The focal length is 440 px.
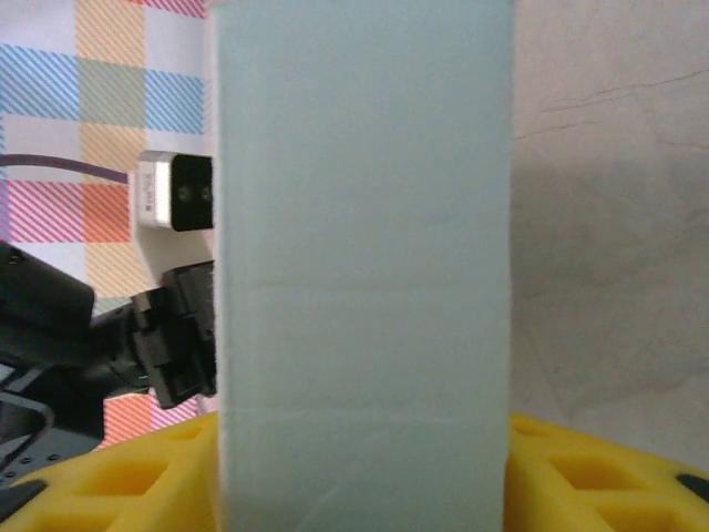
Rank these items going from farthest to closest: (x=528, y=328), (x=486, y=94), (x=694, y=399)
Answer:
1. (x=528, y=328)
2. (x=694, y=399)
3. (x=486, y=94)

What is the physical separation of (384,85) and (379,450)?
0.174ft

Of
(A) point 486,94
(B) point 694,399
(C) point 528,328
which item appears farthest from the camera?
(C) point 528,328

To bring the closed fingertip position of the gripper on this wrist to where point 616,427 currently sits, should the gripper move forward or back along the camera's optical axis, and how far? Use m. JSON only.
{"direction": "forward", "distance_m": 0.038}

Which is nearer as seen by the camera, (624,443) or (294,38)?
(294,38)

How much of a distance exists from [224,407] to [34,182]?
70.2 cm

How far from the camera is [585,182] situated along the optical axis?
0.136 m

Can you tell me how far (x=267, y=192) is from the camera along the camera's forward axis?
0.207 feet

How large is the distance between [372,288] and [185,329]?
178 millimetres

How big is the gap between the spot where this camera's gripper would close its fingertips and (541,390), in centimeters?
9.0

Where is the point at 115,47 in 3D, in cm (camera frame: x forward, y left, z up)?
(62.4, 33.8, 31.9)

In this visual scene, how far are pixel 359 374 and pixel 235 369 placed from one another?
1.8 cm

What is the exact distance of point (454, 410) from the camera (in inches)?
2.51

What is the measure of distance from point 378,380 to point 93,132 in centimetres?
71.2

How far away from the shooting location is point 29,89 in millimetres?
586

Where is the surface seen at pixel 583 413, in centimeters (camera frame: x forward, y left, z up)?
(13.9, -7.6, -4.7)

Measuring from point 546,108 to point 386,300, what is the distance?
12.0 cm

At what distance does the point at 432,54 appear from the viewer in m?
0.061

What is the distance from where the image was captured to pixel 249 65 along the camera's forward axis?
62mm

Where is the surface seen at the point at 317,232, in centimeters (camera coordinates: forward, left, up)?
(6.3, 0.5, 0.5)

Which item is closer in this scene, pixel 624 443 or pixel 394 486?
pixel 394 486

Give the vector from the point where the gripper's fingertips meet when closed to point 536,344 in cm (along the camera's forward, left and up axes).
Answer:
(6.1, -6.5, 0.8)

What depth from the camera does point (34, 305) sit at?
22.6 cm

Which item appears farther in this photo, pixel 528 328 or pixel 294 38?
pixel 528 328

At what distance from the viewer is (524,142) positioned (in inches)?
6.13

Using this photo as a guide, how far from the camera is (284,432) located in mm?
65

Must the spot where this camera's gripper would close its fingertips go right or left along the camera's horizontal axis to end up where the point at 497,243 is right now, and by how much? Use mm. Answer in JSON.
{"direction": "right", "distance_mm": 20}
